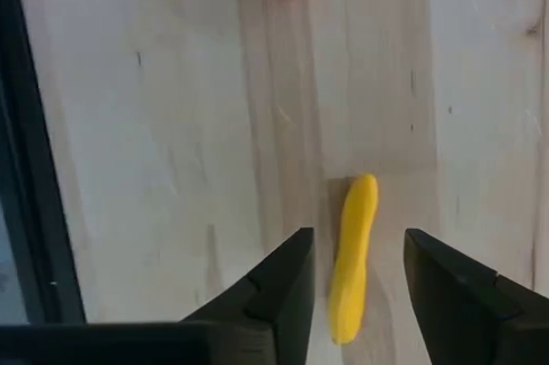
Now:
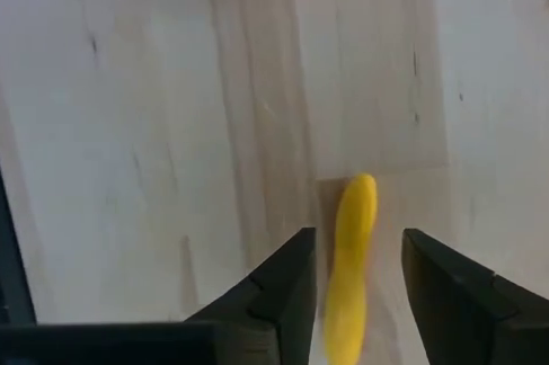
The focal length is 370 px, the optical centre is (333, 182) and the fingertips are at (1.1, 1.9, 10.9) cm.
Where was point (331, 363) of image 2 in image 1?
[334, 336]
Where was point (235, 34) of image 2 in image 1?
[259, 53]
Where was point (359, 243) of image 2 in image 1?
[360, 234]
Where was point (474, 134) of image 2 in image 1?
[460, 142]
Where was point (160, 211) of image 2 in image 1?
[190, 202]
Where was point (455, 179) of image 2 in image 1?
[443, 179]
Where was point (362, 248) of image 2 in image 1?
[363, 238]
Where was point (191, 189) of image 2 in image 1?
[217, 184]
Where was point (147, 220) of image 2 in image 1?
[178, 210]
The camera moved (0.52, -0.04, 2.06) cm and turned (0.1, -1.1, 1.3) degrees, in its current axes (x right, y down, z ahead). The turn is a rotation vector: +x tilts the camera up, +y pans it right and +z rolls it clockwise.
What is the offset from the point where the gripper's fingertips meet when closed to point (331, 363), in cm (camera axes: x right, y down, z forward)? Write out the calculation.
In image 1: (334, 336)
Lens distortion: small
Corrected for the turn = (334, 336) rotated by (-0.1, 1.1, -1.3) degrees = (345, 337)
Parallax in y = 337 - 363 = -26 px
Pixels from centre = 337 - 182 = 155 px
Depth = (focal length * move down - pixels from centre * move ahead) / parallax = (370 * (-0.04) - 155 * 2.06) / (-26) = (-14.8 - 319.3) / (-26) = -334.1 / (-26) = 12.9 cm
Right of the camera = (x - centre x) * depth / focal length = (331 - 333) * 12.9 / 370 = -0.1 cm
Down from the camera = (y - centre y) * depth / focal length = (363 - 182) * 12.9 / 370 = 6.3 cm
From the fingertips = (right, down, depth) - fingertips = (-0.1, 6.3, 12.9) - (1.1, 1.9, 10.9) = (-1.2, 4.4, 2.0) cm
Would the fingertips close on that exact spot? no
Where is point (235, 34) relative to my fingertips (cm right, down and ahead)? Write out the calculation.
In image 1: (259, 53)
Lens distortion: small
Corrected for the turn = (259, 53) rotated by (-0.1, 1.1, -1.3) degrees = (264, 56)
Parallax in x = 264 - 235 = 29 px
Pixels from centre = 264 - 333 = -69 px
Depth = (focal length * move right - pixels from centre * move ahead) / parallax = (370 * 0.52 - (-69) * 2.06) / 29 = (192.4 - (-142.14)) / 29 = 334.54 / 29 = 11.5 cm
Right of the camera = (x - centre x) * depth / focal length = (235 - 333) * 11.5 / 370 = -3.0 cm
Down from the camera = (y - centre y) * depth / focal length = (34 - 182) * 11.5 / 370 = -4.6 cm
From the fingertips = (right, down, depth) - fingertips = (-3.0, -4.6, 11.5) - (1.1, 1.9, 10.9) = (-4.1, -6.5, 0.6) cm
Would the fingertips close on that exact spot? no
